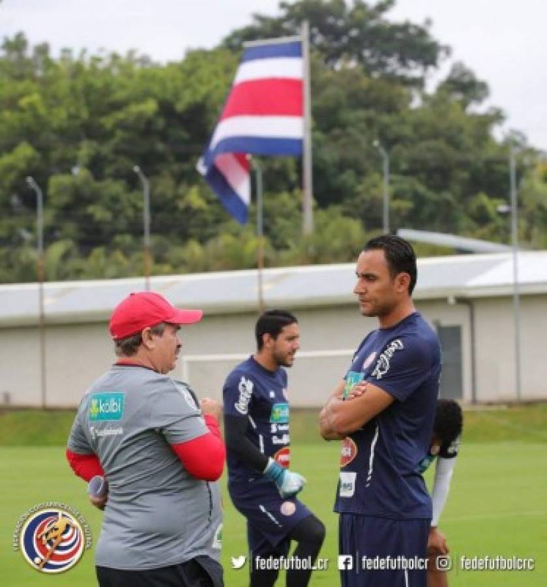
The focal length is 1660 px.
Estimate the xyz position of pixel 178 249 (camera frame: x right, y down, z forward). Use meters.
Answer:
(-3.44, -1.60, 60.56)

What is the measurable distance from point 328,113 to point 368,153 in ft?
11.2

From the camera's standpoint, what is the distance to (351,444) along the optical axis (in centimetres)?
696

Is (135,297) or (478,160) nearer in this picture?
(135,297)

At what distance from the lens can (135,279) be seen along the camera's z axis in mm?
52500

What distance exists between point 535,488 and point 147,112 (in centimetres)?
4486

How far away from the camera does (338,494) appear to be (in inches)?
277

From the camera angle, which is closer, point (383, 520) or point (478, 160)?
point (383, 520)

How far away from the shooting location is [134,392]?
6625mm

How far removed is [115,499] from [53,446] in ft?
103

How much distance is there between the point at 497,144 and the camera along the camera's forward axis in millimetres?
74062

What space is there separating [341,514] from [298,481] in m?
0.77

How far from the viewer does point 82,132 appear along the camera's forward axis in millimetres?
65312

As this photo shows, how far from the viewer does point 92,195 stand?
62906 millimetres

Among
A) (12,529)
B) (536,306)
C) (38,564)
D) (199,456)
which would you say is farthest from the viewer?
(536,306)

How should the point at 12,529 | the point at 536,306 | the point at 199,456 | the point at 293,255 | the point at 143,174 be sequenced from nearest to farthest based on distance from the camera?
the point at 199,456 < the point at 12,529 < the point at 536,306 < the point at 293,255 < the point at 143,174

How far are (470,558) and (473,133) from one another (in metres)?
59.6

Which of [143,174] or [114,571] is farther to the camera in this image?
[143,174]

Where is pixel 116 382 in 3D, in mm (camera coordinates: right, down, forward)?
(-633, 359, 6707)

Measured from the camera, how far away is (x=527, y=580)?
1270 centimetres

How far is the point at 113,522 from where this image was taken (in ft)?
22.1

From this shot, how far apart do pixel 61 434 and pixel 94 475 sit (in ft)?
106

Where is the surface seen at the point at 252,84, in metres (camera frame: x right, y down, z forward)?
(-0.58, -5.80, 46.16)
